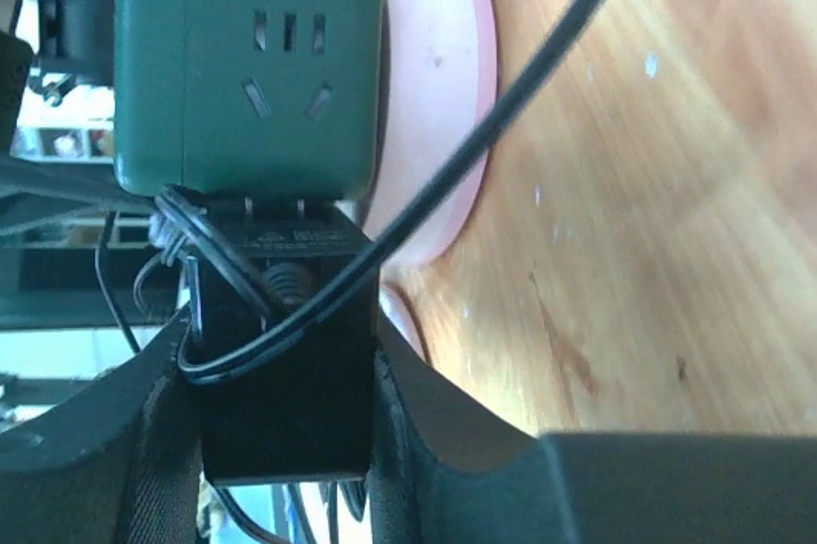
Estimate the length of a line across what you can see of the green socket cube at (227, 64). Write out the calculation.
Physical size ≈ 5.4 cm
Endpoints: (115, 61), (378, 70)
Size in the image = √((378 - 115)² + (70 - 61)²) = 263 px
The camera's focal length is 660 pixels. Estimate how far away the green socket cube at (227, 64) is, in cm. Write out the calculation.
Distance = focal length × physical size / size in the image = 660 × 5.4 / 263 = 13.6 cm
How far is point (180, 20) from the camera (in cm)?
13.3
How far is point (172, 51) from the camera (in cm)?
13.4
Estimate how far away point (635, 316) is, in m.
0.12
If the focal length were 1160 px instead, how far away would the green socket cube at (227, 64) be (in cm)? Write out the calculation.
Distance = focal length × physical size / size in the image = 1160 × 5.4 / 263 = 23.8 cm
